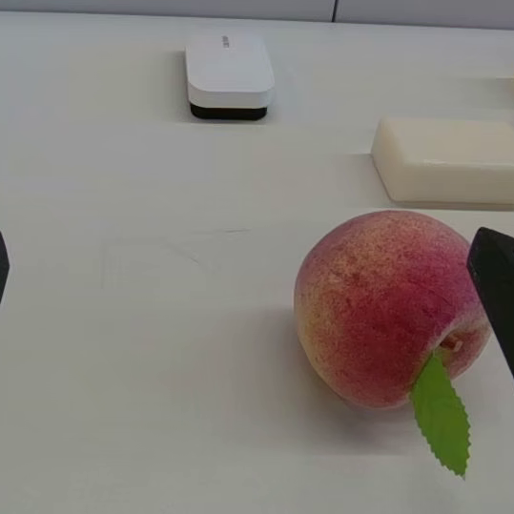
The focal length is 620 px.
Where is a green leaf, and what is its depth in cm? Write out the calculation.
Pixel: (442, 420)
Endpoints: (420, 372), (466, 470)
Size in the image = √((466 - 420)² + (470 - 372)²) = 108 px
True size ≈ 3.7 cm
Distance = focal length · true size / size in the image = 620 · 3.7 / 108 = 21.2 cm
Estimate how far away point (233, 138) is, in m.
0.411
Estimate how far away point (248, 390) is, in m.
0.252
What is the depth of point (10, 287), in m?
0.294
